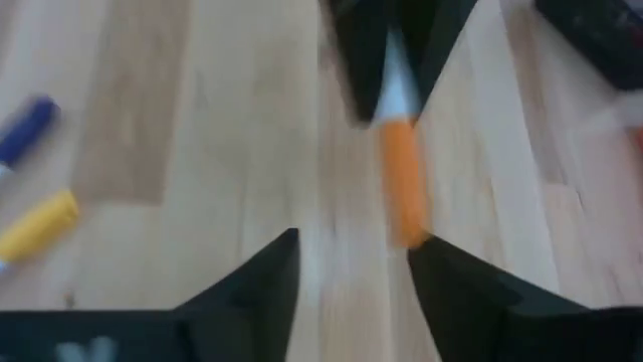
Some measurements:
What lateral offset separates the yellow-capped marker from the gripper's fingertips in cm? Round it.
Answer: 14 left
